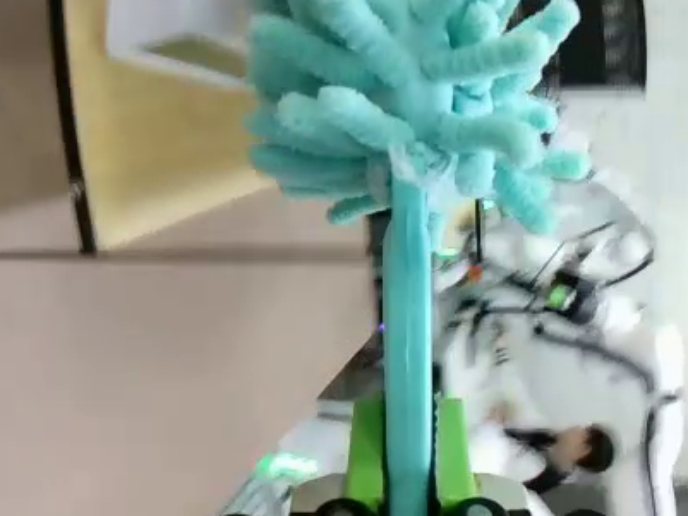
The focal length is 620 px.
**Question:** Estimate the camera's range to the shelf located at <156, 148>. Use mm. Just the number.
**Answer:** 356

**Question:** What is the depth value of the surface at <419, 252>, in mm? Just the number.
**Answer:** 119

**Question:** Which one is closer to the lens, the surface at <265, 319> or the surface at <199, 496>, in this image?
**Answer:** surface at <199, 496>

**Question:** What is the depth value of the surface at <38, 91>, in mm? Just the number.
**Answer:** 451

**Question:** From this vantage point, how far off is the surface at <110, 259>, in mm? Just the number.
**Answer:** 538

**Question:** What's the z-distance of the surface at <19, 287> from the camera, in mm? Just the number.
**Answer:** 444

